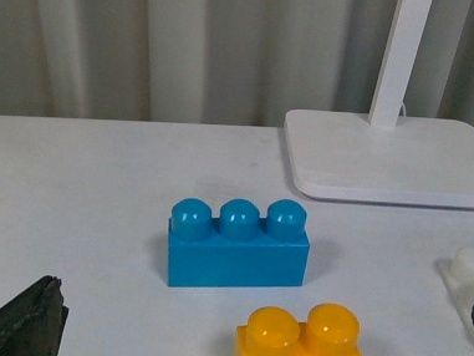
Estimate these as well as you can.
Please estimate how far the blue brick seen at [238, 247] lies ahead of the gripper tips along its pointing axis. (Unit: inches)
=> About 7.7 in.
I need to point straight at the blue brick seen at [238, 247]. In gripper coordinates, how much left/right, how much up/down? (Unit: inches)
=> Right by 0.2 in and down by 4.9 in.
